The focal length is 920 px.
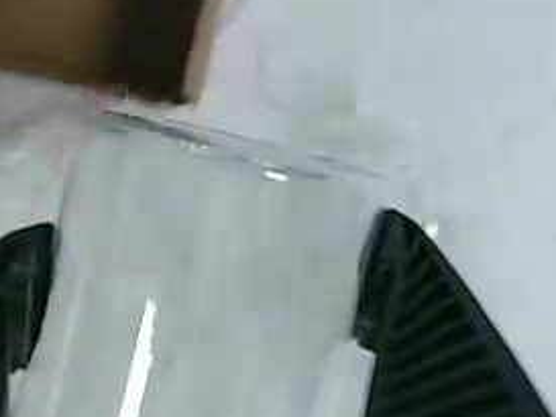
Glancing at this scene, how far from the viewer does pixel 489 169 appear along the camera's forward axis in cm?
27.8

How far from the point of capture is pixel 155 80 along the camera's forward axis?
26.6cm

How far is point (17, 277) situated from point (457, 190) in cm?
18.2

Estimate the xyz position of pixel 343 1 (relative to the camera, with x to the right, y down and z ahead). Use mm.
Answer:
(19, -61, 268)

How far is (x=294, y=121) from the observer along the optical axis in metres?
0.272

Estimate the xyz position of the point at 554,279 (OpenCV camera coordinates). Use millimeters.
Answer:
(83, 21, 285)

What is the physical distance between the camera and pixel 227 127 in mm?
272

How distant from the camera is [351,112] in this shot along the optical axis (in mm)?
272

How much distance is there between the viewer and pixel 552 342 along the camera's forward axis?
0.288 metres

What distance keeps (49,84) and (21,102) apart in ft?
0.034

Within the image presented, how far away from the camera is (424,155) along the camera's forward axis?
275 mm

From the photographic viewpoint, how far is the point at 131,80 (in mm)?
266

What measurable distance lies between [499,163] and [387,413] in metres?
0.189

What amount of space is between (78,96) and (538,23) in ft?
0.449

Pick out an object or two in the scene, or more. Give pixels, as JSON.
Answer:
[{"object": "clear uncapped bottle", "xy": [214, 352]}]
